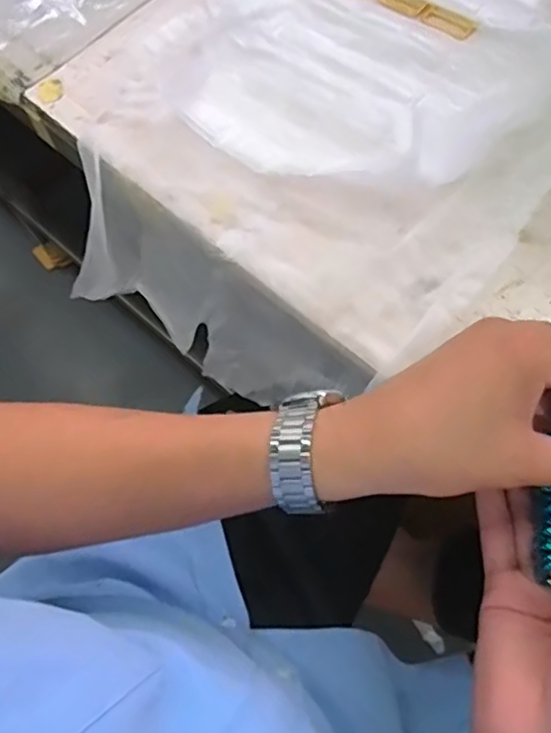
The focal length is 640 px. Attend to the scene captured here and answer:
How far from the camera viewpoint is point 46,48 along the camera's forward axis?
1.697 ft

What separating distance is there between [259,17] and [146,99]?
116 millimetres

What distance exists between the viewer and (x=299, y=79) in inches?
19.25

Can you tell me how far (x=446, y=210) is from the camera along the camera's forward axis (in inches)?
16.73

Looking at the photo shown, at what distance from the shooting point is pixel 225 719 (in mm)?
279

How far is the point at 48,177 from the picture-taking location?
1.127 metres

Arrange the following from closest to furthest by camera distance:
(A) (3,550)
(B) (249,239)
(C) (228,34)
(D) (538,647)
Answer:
1. (D) (538,647)
2. (A) (3,550)
3. (B) (249,239)
4. (C) (228,34)

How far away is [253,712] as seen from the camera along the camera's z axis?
11.57 inches

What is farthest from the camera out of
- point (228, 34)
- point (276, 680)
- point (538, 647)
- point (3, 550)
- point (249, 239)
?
point (228, 34)

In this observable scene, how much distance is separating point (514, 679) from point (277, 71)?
44.2 cm

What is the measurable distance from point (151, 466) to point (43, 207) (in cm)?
97.8

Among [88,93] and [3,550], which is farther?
[88,93]

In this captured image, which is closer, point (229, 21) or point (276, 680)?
point (276, 680)

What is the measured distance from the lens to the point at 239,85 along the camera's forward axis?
1.623 feet

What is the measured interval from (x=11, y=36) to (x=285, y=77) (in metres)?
0.216

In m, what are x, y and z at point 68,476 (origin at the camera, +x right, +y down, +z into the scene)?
(-0.104, 0.055, 0.334)

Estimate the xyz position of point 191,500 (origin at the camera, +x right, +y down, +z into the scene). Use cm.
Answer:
(-4.2, 6.7, 33.4)

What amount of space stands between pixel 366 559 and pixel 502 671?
0.821 ft

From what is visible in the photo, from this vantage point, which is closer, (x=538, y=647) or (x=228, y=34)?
(x=538, y=647)

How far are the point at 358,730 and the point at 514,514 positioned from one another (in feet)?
0.479

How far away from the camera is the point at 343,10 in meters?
0.516

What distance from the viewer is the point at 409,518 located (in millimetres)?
689

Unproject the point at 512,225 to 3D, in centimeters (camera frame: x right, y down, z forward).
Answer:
(15.8, -9.4, 40.9)
